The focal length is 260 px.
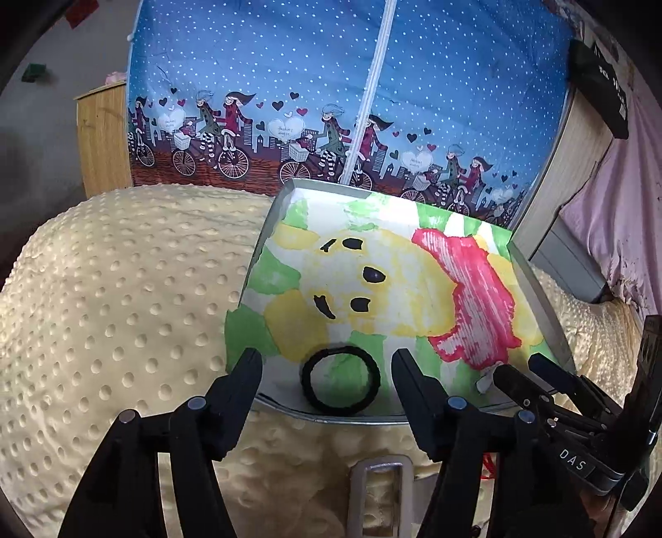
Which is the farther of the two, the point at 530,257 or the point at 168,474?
the point at 530,257

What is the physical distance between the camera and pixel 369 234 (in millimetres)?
288

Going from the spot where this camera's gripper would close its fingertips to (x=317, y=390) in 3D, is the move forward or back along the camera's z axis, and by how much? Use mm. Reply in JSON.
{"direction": "forward", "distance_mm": 32}

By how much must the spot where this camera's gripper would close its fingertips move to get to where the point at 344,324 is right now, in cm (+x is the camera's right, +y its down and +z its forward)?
(1.4, -0.6, 7.4)

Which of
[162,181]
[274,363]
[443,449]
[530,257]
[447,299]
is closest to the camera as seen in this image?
[443,449]

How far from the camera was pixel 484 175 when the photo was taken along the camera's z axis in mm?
662

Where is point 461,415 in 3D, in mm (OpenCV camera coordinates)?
(43, 41, 66)

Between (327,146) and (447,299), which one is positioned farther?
(327,146)

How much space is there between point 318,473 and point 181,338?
131 millimetres

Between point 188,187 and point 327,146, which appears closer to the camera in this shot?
point 188,187

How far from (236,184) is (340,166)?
1.062 ft

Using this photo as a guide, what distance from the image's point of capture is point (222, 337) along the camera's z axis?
17.4 cm

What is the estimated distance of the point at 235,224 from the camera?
264mm

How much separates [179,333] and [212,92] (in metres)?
0.698

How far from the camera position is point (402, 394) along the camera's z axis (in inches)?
3.76

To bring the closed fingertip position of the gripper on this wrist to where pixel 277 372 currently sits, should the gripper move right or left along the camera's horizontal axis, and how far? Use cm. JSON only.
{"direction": "left", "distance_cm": 3.2}

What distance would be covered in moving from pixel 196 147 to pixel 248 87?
0.239 metres

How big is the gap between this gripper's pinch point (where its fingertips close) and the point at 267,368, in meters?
0.049

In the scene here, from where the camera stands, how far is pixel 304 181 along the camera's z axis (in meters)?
0.282

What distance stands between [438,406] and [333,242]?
0.214 m

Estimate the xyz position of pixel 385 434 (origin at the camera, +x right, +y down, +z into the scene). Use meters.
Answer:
(0.040, 0.100, 0.151)

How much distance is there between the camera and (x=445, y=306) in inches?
9.54

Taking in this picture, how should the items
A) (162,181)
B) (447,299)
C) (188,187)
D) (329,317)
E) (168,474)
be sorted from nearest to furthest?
(168,474) < (329,317) < (447,299) < (188,187) < (162,181)

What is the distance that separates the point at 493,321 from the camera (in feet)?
0.794

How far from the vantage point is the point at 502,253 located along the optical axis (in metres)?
0.325

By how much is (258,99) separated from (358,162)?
0.340 meters

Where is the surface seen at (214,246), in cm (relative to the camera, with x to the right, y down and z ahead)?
(-11.2, -4.2, 23.2)
